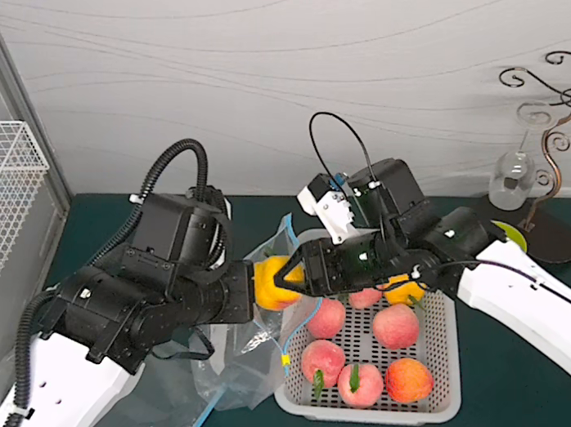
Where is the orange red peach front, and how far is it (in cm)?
(408, 380), 90.3 cm
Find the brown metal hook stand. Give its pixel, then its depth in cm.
(549, 239), 114.1 cm
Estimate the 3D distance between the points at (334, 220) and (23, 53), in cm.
66.1
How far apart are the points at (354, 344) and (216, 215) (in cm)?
53.0
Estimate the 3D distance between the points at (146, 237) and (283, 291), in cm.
26.6
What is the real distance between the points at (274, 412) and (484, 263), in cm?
41.6
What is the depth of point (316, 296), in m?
0.699
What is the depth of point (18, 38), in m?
0.988
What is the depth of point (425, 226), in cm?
63.3
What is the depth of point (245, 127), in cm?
113.1
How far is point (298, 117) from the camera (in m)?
1.121
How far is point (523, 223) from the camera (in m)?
1.165
